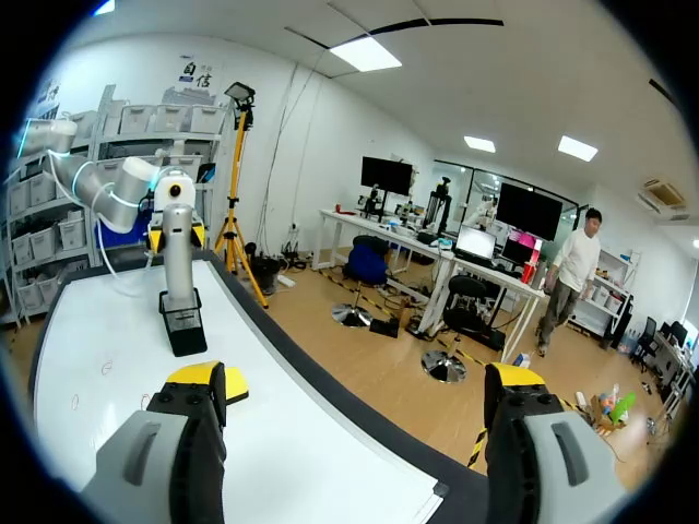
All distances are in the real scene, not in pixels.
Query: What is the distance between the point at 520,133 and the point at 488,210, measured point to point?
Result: ~5.5ft
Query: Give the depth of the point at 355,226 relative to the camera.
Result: ~7.2ft
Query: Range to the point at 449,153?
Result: ~16.7ft
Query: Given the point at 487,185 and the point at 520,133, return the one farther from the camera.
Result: the point at 487,185
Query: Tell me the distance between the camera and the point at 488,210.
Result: ~7.8ft
